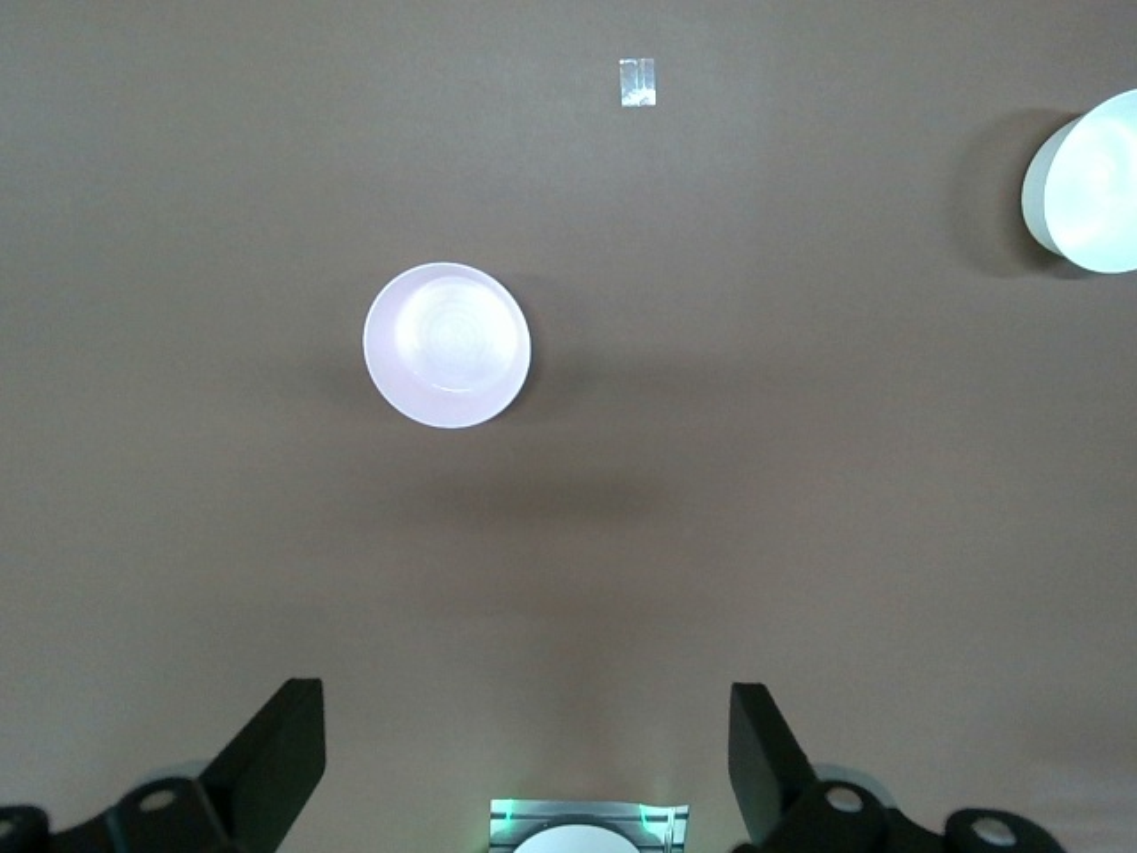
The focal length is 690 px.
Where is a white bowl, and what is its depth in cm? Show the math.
Location: (1082, 185)
Endpoints: (1078, 118), (1078, 265)
Size in pixels = 265 − 118 = 147 px
Actual size ≈ 9.8 cm
Depth = focal length × actual size / size in pixels = 690 × 9.8 / 147 = 46.0 cm
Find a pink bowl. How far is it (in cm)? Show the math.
Location: (446, 347)
Endpoints: (363, 345), (530, 345)
Size in pixels = 530 − 363 = 167 px
Actual size ≈ 12.4 cm
Depth = focal length × actual size / size in pixels = 690 × 12.4 / 167 = 51.2 cm
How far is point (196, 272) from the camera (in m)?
0.52
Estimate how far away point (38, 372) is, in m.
0.54
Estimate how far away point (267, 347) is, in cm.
53.6
